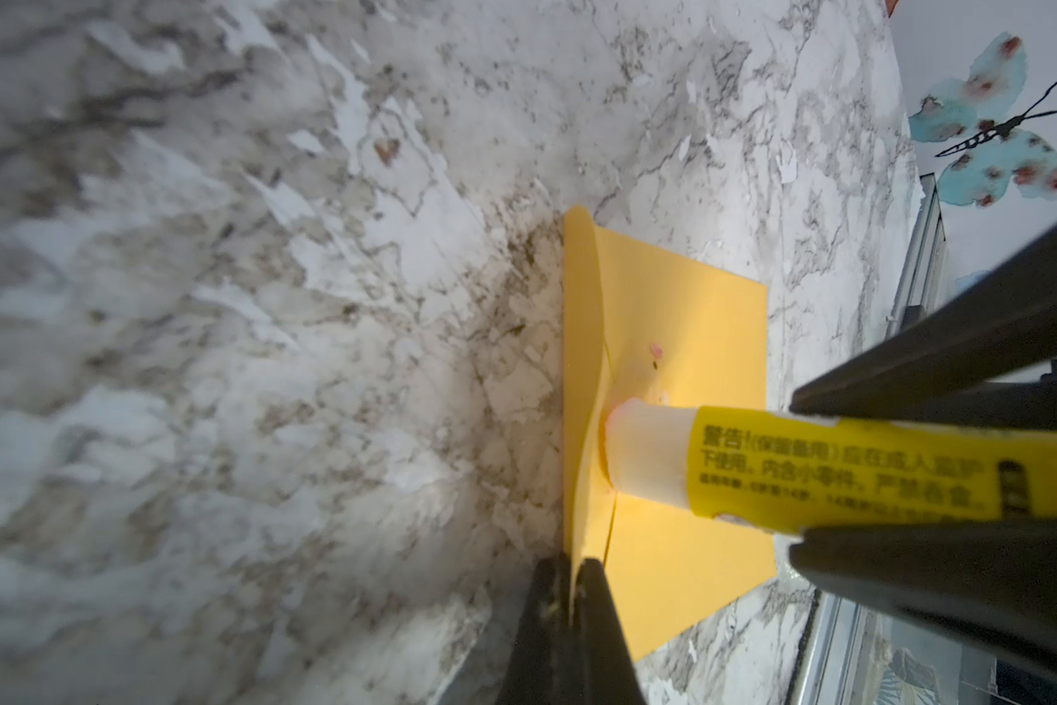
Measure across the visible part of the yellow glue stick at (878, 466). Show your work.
Real span ≈ 1.5 cm
Opposite edges: (874, 523), (882, 421)
Span in pixels = sqrt((882 - 874)^2 + (523 - 421)^2) = 102 px
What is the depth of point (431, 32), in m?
0.086
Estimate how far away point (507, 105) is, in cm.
9.8
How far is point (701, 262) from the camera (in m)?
0.143
